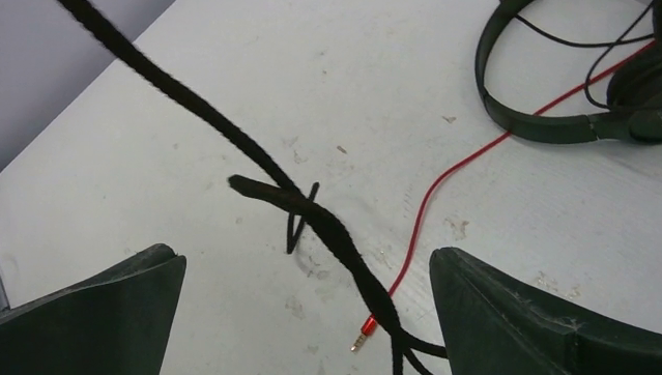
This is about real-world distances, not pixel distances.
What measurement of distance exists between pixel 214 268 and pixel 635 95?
32.6 cm

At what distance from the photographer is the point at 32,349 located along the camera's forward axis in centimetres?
6.8

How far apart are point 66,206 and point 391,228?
38.0 cm

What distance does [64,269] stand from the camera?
451mm

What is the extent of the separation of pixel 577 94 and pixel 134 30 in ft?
1.864

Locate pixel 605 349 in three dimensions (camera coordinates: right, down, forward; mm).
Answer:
(40, 24, 66)

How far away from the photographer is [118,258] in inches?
16.97

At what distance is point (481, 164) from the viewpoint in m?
0.341

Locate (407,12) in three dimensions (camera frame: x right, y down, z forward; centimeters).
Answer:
(7.4, -17.0, 44.4)

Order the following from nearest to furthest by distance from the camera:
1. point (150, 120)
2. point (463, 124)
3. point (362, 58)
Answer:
1. point (463, 124)
2. point (362, 58)
3. point (150, 120)

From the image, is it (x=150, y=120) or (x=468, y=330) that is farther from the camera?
(x=150, y=120)

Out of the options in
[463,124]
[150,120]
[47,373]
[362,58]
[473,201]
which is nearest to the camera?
[47,373]

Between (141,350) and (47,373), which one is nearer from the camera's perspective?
(47,373)

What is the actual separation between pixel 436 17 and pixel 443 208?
0.652 ft

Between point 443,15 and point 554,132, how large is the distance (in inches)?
6.81

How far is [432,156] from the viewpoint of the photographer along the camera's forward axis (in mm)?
359

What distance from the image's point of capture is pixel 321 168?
393 millimetres

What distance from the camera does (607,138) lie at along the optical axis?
0.993ft

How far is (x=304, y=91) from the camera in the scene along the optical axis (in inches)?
17.51

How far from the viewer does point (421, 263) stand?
0.321m

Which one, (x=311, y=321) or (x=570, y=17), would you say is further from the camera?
(x=570, y=17)

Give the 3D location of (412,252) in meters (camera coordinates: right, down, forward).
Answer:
(0.059, 0.047, 0.327)

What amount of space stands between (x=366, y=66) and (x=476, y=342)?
13.88 inches
